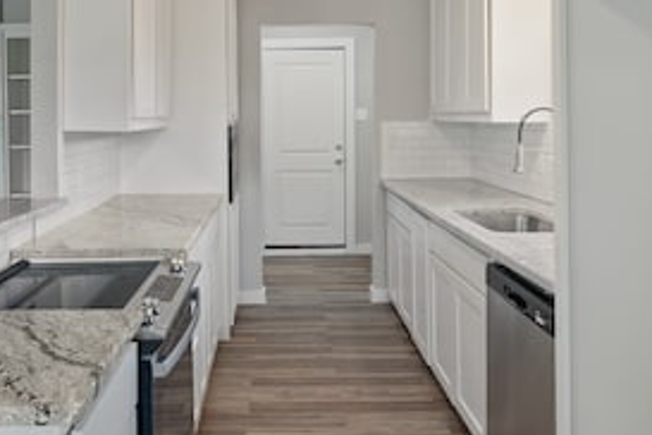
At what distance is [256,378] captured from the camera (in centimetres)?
391

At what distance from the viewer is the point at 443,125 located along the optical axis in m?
5.29

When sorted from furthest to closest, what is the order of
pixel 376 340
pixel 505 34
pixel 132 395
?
pixel 376 340
pixel 505 34
pixel 132 395

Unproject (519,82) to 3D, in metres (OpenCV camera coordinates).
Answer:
(0.98, -0.70, 3.84)

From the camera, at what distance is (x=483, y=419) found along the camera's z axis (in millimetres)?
2999

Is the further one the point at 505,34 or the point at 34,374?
the point at 505,34

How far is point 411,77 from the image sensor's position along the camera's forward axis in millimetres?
5250

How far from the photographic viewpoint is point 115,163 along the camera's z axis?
4276mm

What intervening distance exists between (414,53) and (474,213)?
1867 millimetres

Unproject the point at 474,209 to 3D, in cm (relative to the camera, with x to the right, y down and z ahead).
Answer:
(73, -6, 382)

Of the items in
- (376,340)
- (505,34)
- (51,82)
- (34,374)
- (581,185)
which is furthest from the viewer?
(376,340)

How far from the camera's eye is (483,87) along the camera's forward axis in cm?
395

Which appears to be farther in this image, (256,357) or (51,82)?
(256,357)

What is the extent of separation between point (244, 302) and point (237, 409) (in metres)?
1.92

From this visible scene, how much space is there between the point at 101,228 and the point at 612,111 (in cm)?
208

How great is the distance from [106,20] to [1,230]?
113 centimetres

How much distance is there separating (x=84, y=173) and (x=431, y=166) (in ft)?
8.52

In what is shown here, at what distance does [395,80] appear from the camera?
17.2 feet

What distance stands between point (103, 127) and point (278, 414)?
58.8 inches

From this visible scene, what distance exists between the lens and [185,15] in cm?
426

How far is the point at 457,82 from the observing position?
4429mm

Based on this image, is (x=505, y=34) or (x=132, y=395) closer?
(x=132, y=395)

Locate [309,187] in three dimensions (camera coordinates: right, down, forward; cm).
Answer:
(-19, -33, 775)
